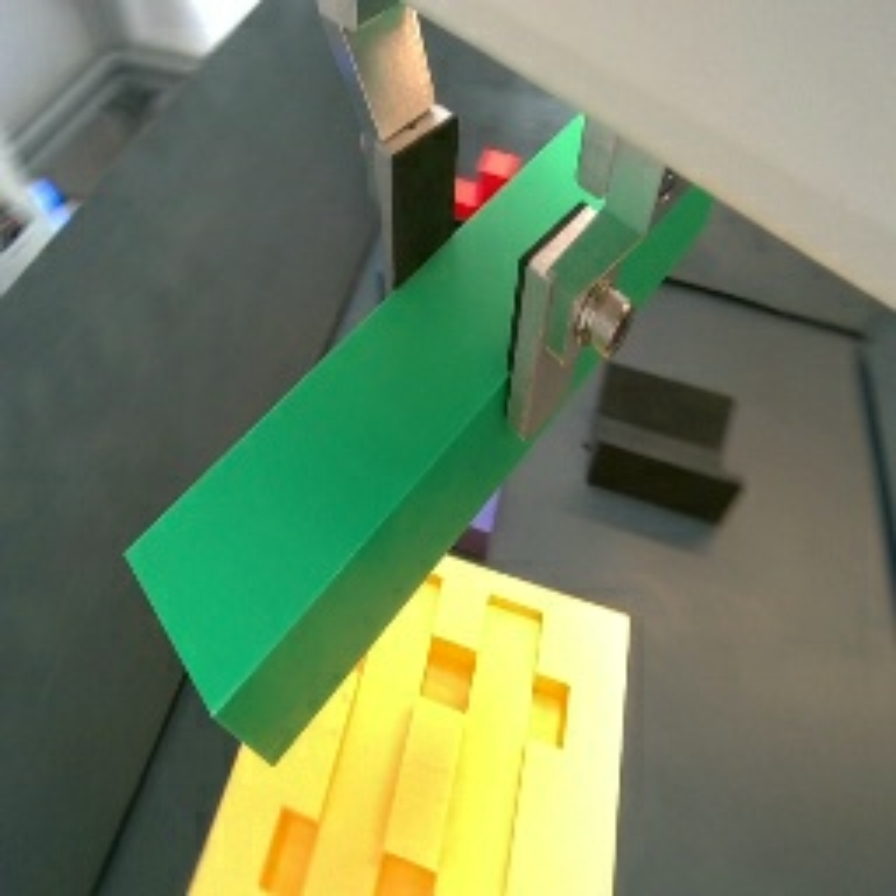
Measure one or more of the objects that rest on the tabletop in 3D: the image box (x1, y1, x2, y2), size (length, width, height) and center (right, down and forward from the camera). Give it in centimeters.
1. black plastic block: [588, 364, 742, 522], [11.7, 9.0, 4.7], [19.2, -0.6, 49.3] cm

